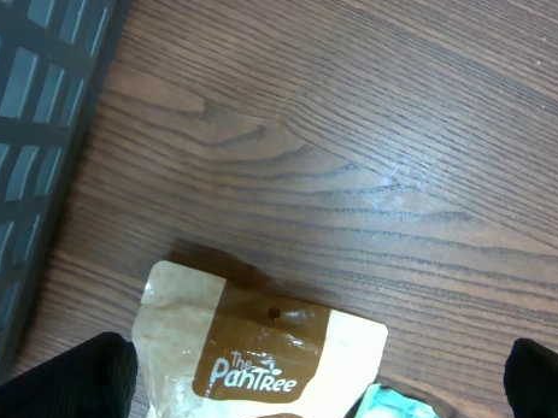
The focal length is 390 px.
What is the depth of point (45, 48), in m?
0.15
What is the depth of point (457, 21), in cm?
24.7
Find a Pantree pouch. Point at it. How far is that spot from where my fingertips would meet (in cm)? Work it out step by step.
Where the fingertips would meet: pixel (312, 356), depth ~ 9.5 cm
Pantree pouch: pixel (259, 360), depth ~ 22.8 cm
Ahead = object depth - fingertip depth = 22.8 - 9.5 = 13.3 cm
Right of the fingertips ~ -3.2 cm
Down from the fingertips ~ 5.0 cm
Total distance = sqrt(ahead**2 + right**2 + down**2) = sqrt(13.3**2 + (-3.2)**2 + 5.0**2) = 14.6 cm
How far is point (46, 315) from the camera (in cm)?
24.9
